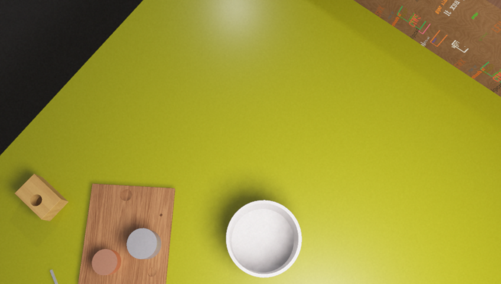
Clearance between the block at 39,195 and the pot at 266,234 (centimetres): 28.1 cm
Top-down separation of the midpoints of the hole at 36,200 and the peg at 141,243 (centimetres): 19.4 cm
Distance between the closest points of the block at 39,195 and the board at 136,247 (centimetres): 3.9 cm
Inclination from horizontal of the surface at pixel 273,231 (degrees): 0 degrees
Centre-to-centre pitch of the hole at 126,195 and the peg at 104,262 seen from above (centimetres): 11.3 cm
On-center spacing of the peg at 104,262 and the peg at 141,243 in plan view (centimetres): 6.7 cm
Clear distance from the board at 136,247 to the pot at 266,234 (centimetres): 9.8 cm
